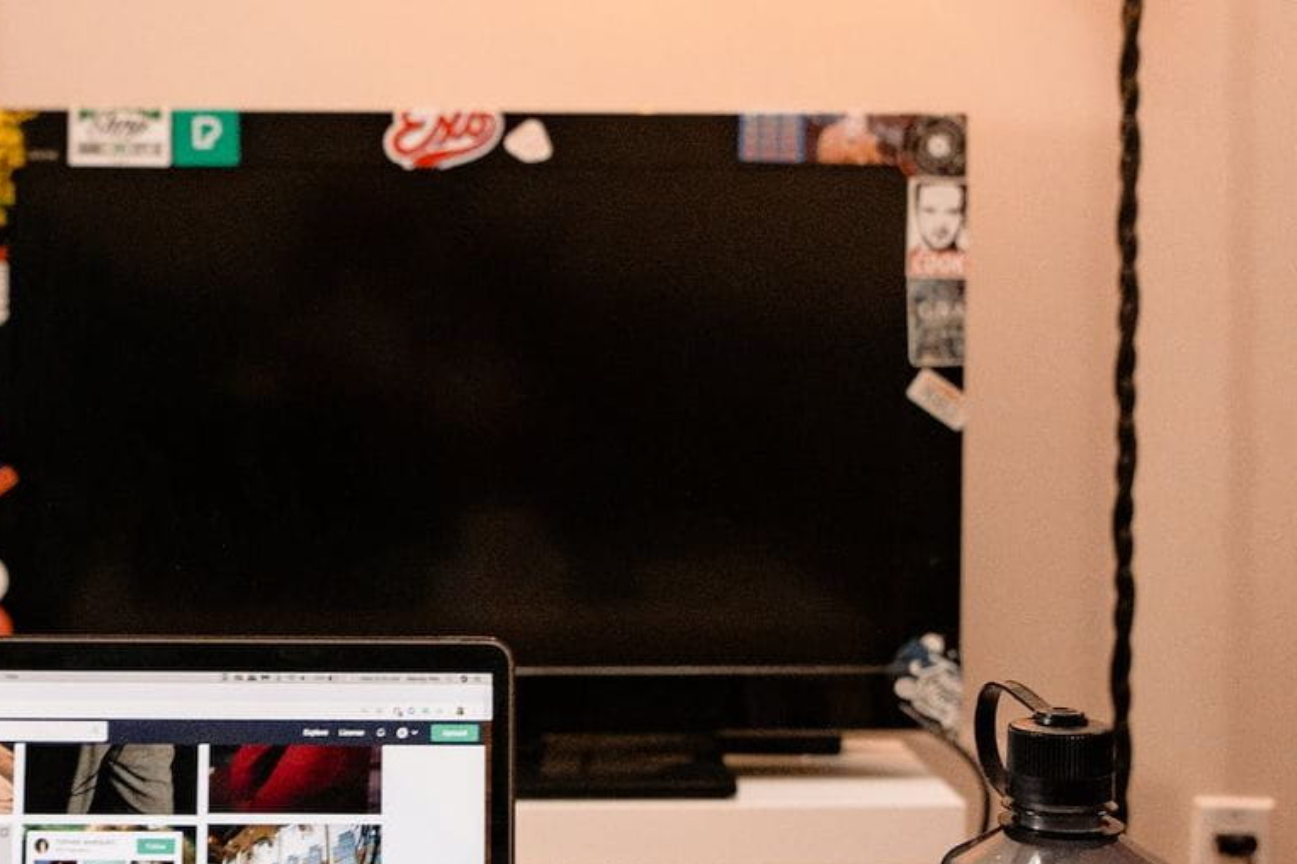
- please estimate depth for the black bottle cap at (1046, 754)
- 1.01 meters.
- The black computer monitor at (492, 405) is how far from the camera?
- 1.73 meters.
- Report the depth value at the spot at (663, 4).
- 1.84 meters.
- At what distance from the camera does the spot at (577, 628) appear?
- 1.73 meters.
